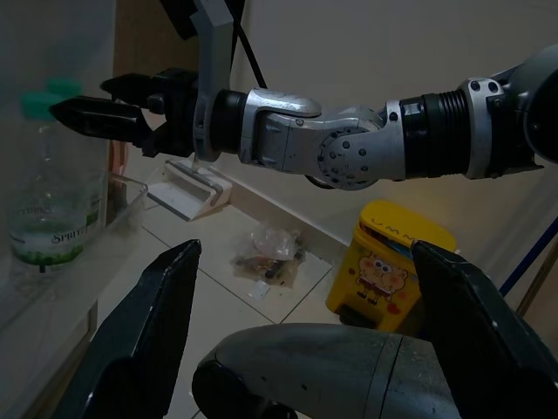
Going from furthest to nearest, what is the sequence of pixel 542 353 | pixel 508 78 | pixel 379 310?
pixel 379 310, pixel 508 78, pixel 542 353

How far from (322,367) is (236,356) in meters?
0.102

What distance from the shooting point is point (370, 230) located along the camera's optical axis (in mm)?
895

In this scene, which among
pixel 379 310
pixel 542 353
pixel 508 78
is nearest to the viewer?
pixel 542 353

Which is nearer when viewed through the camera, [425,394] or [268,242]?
[425,394]

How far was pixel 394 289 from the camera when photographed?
35.46 inches

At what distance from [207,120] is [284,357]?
0.227 meters

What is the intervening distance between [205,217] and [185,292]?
1.105 metres

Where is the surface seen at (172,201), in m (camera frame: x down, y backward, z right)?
(-0.024, -1.188, -0.368)

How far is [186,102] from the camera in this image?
0.825ft

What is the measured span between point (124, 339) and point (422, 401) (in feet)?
0.877

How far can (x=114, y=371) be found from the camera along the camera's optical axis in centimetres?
6.3

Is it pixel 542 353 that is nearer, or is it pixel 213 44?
pixel 542 353

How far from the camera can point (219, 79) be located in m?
0.246

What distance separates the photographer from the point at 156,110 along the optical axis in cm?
25.9

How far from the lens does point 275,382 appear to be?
0.339 meters

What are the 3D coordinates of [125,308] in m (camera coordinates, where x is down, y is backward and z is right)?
(0.021, -0.074, -0.033)

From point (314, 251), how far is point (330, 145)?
94.3 cm

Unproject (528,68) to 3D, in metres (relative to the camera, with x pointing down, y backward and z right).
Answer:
(-0.079, -0.201, 0.140)

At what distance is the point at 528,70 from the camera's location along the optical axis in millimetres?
200

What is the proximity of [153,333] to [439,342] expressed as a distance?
0.069 m

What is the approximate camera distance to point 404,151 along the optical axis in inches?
9.24

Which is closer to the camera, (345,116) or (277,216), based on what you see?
(345,116)
